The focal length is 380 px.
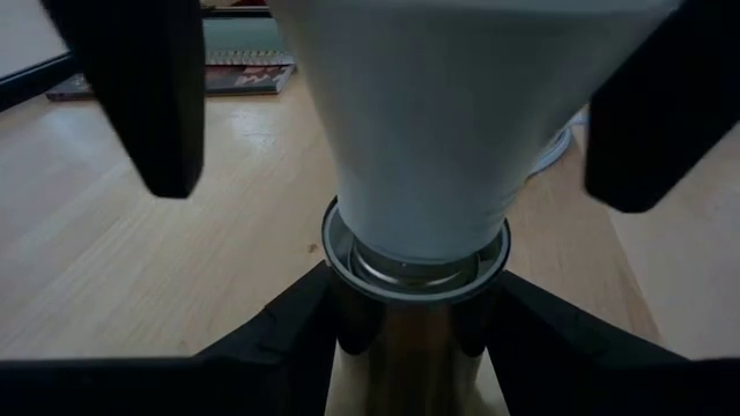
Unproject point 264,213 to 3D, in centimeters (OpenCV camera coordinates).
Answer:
(-5.9, 0.2, 20.3)

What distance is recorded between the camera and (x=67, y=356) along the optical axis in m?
0.14

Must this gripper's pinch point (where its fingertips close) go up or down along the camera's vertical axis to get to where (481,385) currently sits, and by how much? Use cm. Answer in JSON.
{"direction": "down", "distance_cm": 4.2}

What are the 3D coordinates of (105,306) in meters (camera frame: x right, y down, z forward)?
(-0.115, 0.041, 0.159)

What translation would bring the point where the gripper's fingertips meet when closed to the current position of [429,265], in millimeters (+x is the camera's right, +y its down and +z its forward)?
(1, -8, -37)

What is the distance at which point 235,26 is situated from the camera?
43.4cm

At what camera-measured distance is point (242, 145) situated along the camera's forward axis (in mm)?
260

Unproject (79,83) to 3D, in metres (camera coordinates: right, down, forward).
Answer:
(-0.277, -0.119, 0.349)

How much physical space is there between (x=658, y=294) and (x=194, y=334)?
19.1cm

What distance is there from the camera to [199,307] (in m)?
0.16

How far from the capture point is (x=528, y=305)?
2.95 inches

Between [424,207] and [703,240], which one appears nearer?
[424,207]

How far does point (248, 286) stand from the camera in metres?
0.17

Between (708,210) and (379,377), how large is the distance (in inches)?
8.03

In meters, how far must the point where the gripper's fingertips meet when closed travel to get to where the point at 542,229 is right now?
0.11

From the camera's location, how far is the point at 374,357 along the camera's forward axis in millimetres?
93

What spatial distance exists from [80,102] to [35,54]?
0.579 feet

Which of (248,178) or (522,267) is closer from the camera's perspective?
(522,267)

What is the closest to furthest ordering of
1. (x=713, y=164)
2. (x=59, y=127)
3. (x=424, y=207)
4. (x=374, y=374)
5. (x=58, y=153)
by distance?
(x=424, y=207)
(x=374, y=374)
(x=713, y=164)
(x=58, y=153)
(x=59, y=127)

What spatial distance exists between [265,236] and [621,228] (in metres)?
0.18

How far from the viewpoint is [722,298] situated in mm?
153

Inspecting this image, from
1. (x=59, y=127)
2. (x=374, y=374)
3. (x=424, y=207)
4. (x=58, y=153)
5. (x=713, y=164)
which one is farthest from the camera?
(x=59, y=127)

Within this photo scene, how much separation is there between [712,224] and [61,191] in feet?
1.19

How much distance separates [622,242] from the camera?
0.18 metres

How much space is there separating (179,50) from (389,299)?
0.05 meters

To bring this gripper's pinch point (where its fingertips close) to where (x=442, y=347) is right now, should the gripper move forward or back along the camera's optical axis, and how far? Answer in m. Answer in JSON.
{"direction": "back", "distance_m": 0.024}

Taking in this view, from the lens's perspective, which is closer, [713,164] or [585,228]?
[585,228]
